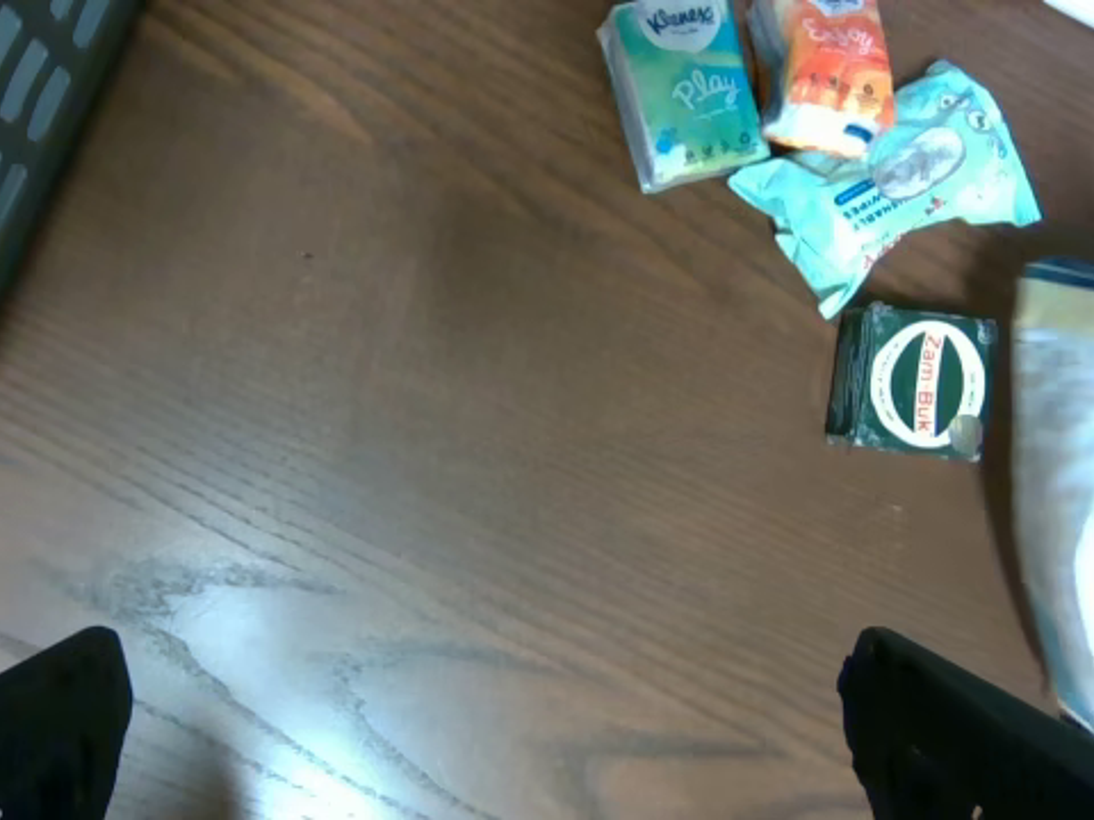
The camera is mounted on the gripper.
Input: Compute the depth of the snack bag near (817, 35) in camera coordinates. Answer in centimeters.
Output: The depth is 29.0 centimeters.
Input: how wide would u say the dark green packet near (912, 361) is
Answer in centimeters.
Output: Something like 6.5 centimeters.
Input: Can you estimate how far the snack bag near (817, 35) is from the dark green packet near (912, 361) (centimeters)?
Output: Straight line: 14.2 centimeters.
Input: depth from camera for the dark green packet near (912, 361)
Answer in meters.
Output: It's about 0.322 meters away.
